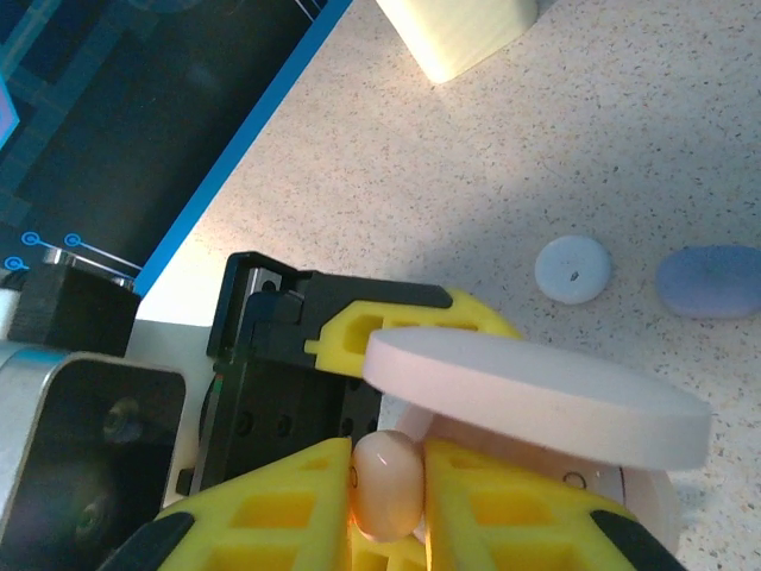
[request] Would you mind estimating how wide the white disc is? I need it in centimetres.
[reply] 5.0
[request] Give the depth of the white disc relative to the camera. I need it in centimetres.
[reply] 31.5
